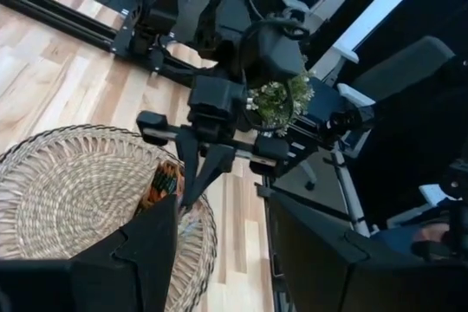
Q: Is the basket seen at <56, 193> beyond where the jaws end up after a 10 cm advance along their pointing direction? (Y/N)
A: Y.
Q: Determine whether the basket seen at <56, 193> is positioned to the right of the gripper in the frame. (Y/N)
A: N.
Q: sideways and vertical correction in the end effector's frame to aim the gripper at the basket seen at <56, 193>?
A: Left: 23.2 cm; down: 14.1 cm.
